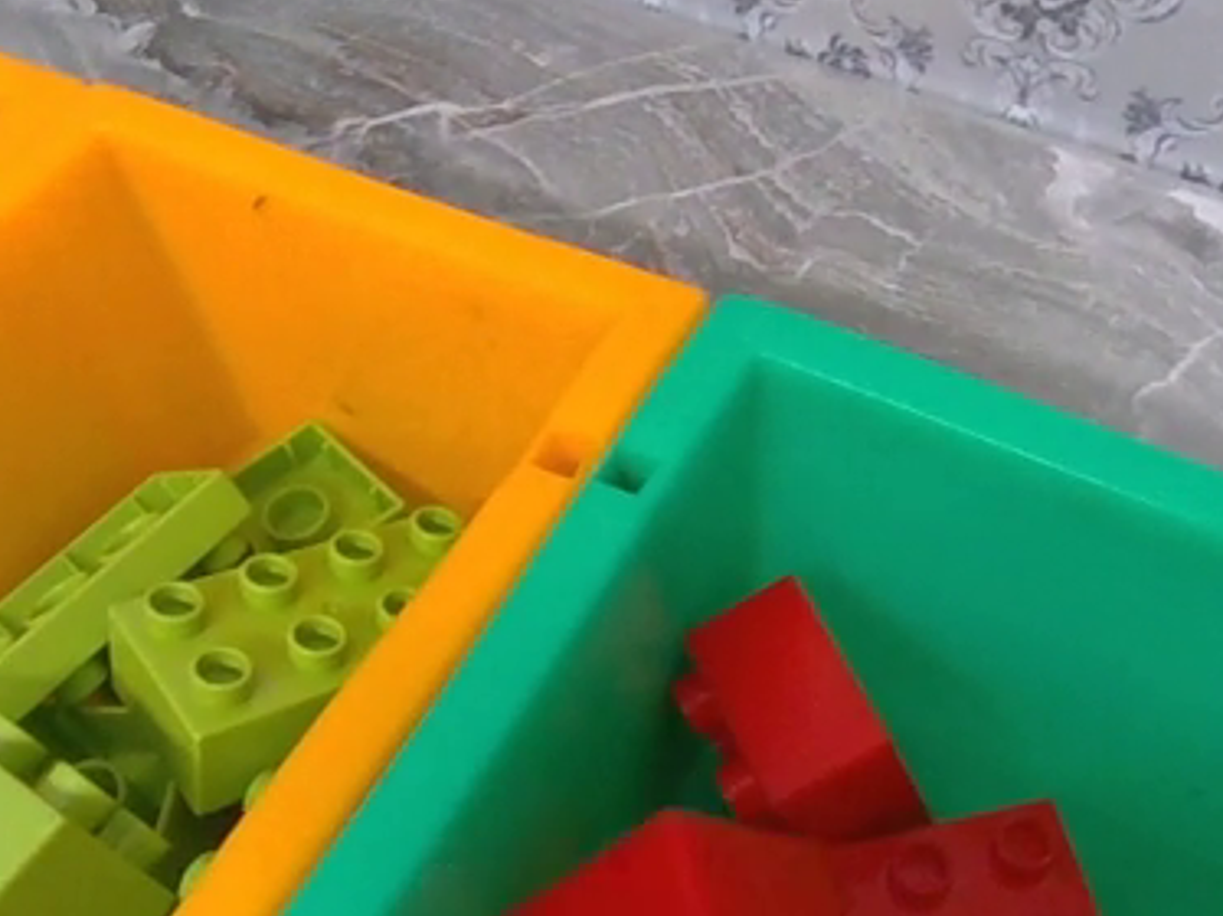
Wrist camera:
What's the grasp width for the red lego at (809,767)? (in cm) 2.4
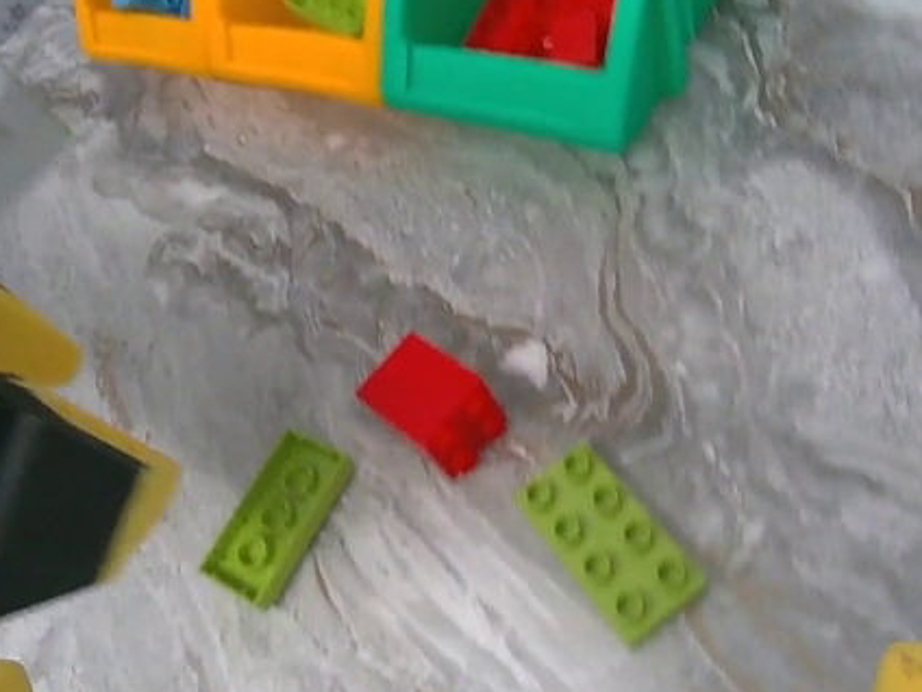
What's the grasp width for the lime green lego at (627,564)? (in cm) 3.1
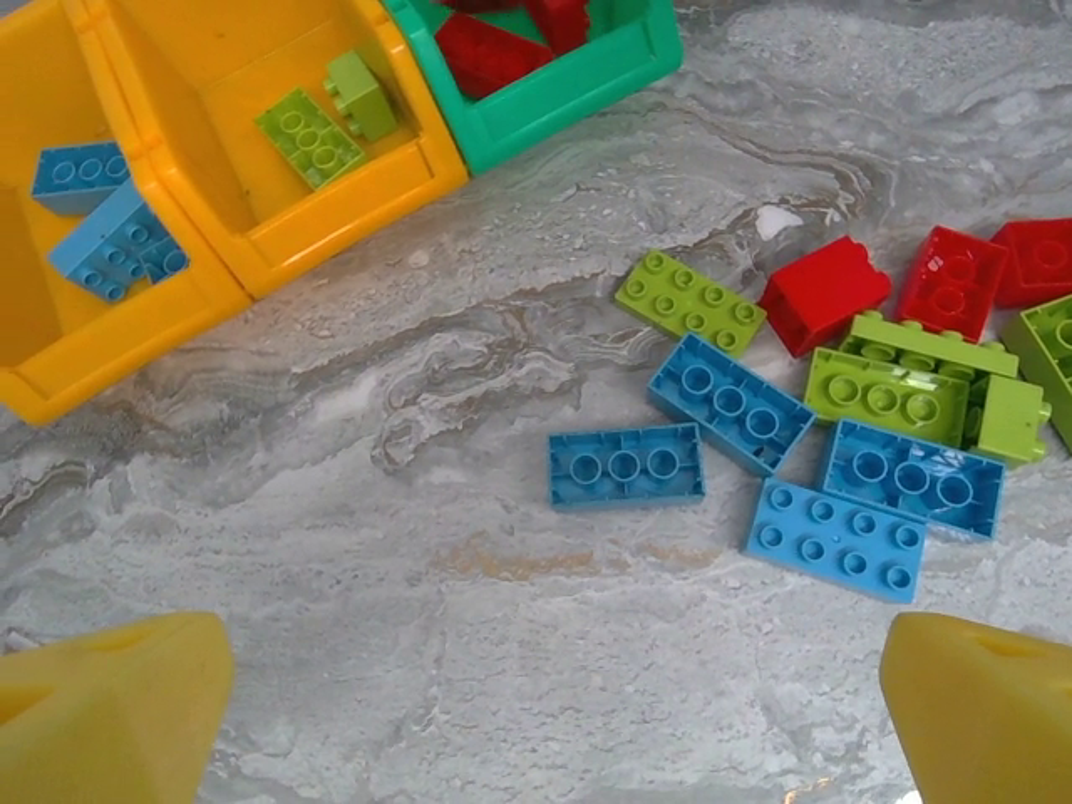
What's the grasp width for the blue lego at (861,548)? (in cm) 3.2
